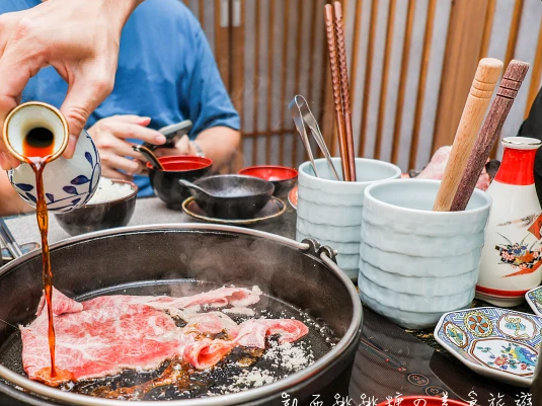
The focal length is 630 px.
> Given the wooden chopstick at <344, 90> and the raw sliced beef at <146, 331>, return the one closer to the camera.
the raw sliced beef
> Tell me the distance between the floral porcelain bottle at <514, 230> and the wooden chopstick at <344, 90>. No need to be exact.
19 centimetres
> What's the distance from my viewpoint to the surface at <473, 152>? No need to be exact.
47 centimetres
> distance from the raw sliced beef at <146, 331> to the surface at <500, 377>? No need to be exact.
25 centimetres
> Camera distance of the surface at <82, 375>? No need to be exact.
44 centimetres
> Estimate the distance from the camera to the floral porcelain bottle at <514, 230>. No need to be exact.
51 centimetres
> In this image, is the surface at <500, 377> over 20 centimetres away from the camera? Write 1 for yes and 0 for no.
1
> Tell me how far it is between the surface at <473, 152> and the surface at <82, 375>. No need to be exact.
33 centimetres
